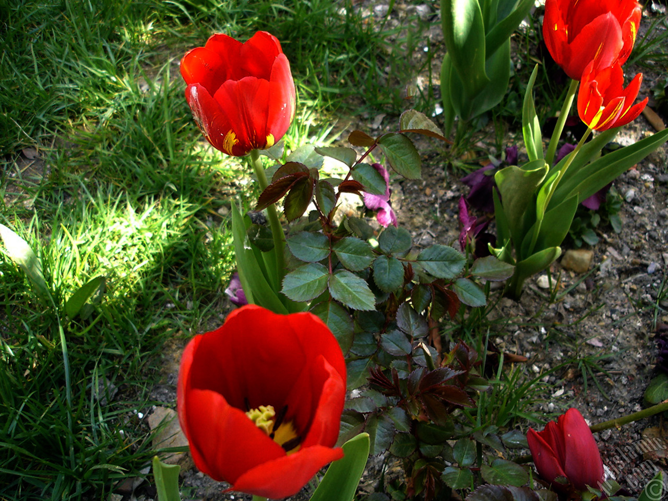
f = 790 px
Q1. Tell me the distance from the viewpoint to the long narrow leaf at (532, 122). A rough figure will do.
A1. 23 in

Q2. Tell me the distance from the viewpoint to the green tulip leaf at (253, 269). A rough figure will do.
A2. 21 in

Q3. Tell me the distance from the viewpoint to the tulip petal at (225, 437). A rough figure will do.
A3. 14 in

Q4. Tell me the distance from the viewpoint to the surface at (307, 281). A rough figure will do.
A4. 18 in

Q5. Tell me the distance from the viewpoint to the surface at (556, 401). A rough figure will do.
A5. 24 in

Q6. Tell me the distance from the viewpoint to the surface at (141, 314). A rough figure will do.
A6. 25 in

